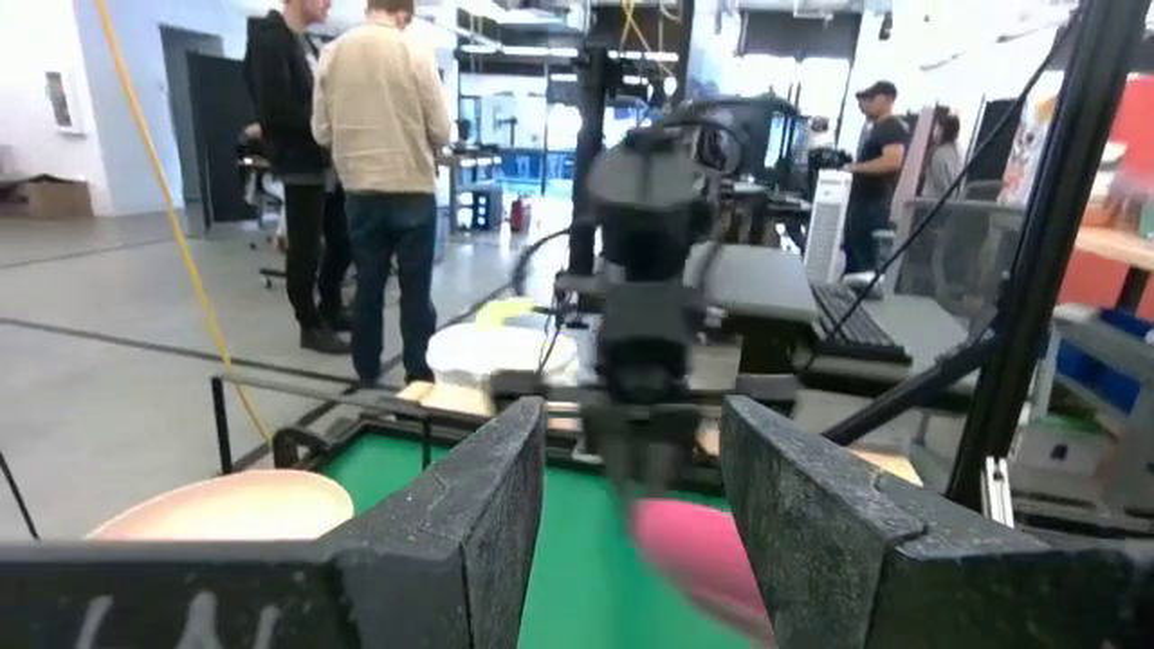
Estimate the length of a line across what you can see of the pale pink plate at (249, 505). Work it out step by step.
Real size ~ 16.2 cm
Opposite edges: (137, 505), (352, 505)
Size in the image = 352 - 137 = 215 px
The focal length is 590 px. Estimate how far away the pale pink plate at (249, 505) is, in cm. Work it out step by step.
Distance = focal length * real size / size in the image = 590 * 16.2 / 215 = 44.5 cm
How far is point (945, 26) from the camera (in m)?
4.46
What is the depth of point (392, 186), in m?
2.40
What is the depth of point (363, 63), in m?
2.22
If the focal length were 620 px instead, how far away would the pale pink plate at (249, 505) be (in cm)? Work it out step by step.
Distance = focal length * real size / size in the image = 620 * 16.2 / 215 = 46.7 cm
